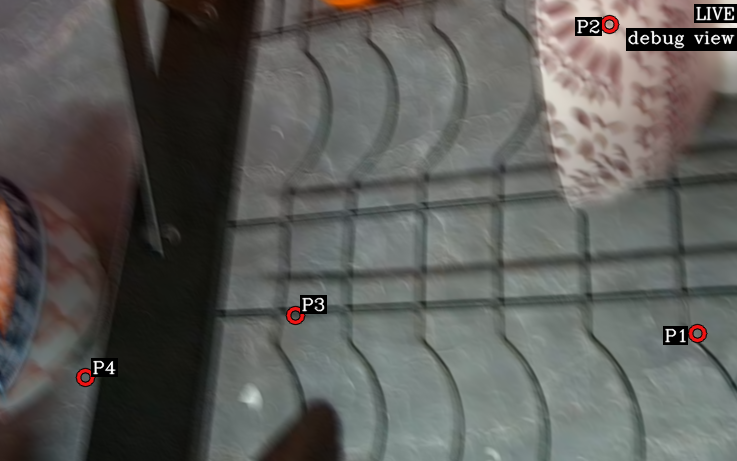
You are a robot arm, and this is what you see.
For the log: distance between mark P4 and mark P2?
35.1 centimeters
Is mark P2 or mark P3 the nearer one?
Mark P2
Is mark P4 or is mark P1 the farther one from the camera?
Mark P4
